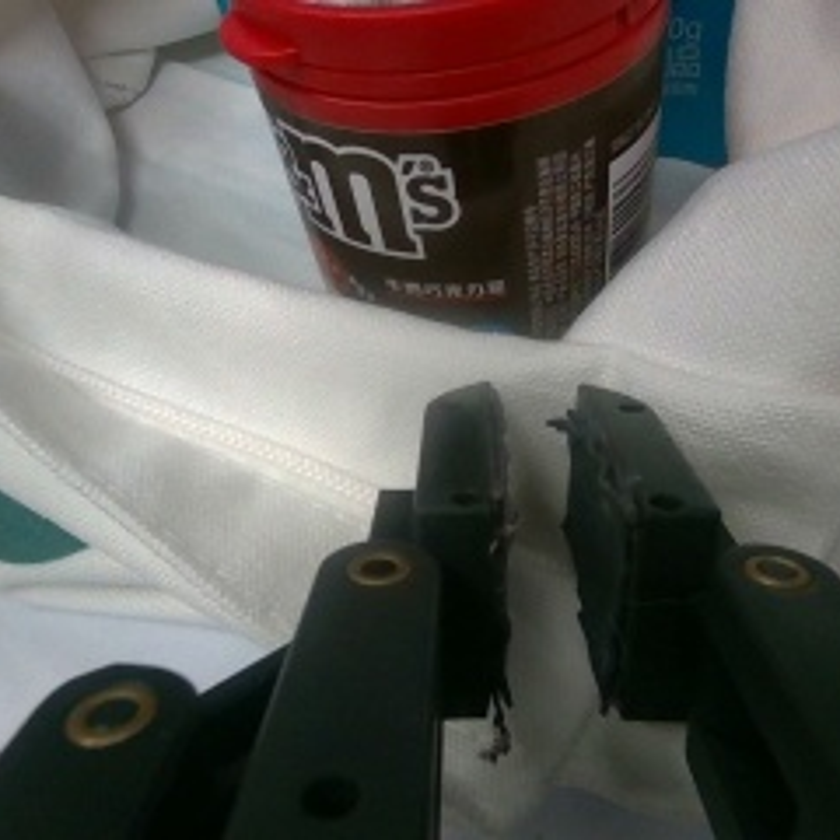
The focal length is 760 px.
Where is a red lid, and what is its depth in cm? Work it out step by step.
Position in the image: (456, 64)
Edges: (246, 64), (628, 64)
Span in pixels = 628 - 246 = 382 px
True span ≈ 4.9 cm
Distance from the camera = focal length · true span / span in pixels = 760 · 4.9 / 382 = 9.7 cm
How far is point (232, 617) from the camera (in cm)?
10.0
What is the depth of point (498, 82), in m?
0.092
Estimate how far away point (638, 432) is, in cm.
8.5
